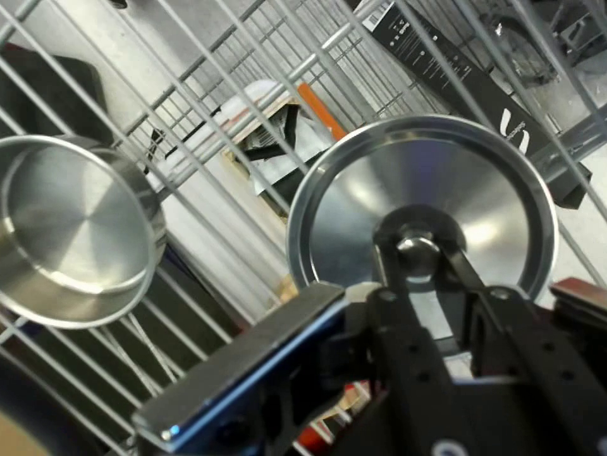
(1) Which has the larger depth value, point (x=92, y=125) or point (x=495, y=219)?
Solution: Point (x=92, y=125).
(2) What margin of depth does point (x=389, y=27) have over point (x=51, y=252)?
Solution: 14.4 in.
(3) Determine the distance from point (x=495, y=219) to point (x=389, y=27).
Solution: 20.7 in.
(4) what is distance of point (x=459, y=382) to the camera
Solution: 3.6 in.
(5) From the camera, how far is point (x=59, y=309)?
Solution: 9.9 in.
